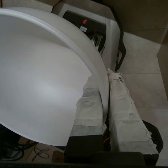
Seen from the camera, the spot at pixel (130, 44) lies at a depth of 112.1 cm.
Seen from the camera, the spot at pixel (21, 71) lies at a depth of 18.2 cm.
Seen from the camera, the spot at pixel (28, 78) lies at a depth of 18.7 cm.
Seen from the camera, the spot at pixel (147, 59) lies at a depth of 113.5 cm.
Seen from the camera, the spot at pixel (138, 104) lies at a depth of 134.2 cm.
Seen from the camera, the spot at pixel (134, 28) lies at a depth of 105.9 cm.
